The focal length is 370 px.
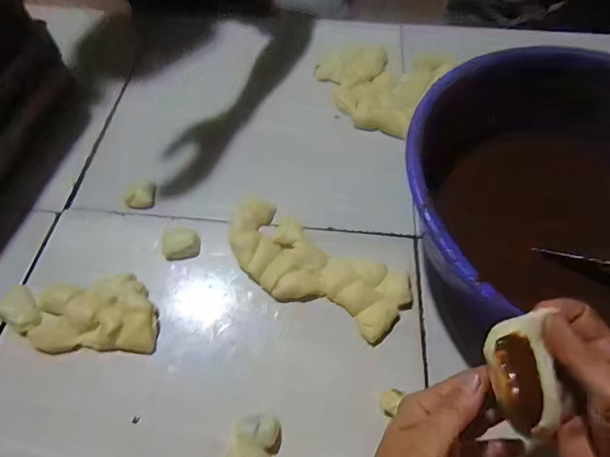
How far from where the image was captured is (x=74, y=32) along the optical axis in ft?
2.09

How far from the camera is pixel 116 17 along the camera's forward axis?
0.72 meters

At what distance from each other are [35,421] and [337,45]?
2.466 ft

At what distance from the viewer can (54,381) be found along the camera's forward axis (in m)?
0.47

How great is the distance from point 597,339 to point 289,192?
43.2cm

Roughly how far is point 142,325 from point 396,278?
0.31 m

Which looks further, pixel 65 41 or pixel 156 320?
pixel 65 41

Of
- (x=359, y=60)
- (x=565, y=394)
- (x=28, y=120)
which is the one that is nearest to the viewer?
(x=565, y=394)

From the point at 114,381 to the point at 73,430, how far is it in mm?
72

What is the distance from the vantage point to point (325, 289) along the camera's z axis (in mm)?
463

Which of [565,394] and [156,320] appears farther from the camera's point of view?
[156,320]

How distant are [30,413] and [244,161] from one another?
42.9 centimetres

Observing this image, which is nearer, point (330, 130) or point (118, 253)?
point (118, 253)

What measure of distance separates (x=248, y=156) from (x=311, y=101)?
0.480 ft

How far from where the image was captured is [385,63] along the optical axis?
68.4cm

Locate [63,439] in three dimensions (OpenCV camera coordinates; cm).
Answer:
(-31.5, 27.6, 48.2)

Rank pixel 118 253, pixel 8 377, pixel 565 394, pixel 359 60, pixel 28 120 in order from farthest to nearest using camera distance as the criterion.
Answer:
pixel 359 60, pixel 28 120, pixel 118 253, pixel 8 377, pixel 565 394

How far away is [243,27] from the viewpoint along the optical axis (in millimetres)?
705

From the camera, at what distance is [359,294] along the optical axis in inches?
18.16

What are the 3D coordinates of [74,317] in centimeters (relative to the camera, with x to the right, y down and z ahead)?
(-27.0, 10.5, 43.3)

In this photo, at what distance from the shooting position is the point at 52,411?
0.47m

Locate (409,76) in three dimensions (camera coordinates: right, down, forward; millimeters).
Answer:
(189, -275, 666)

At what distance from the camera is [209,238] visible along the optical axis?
52.2 cm
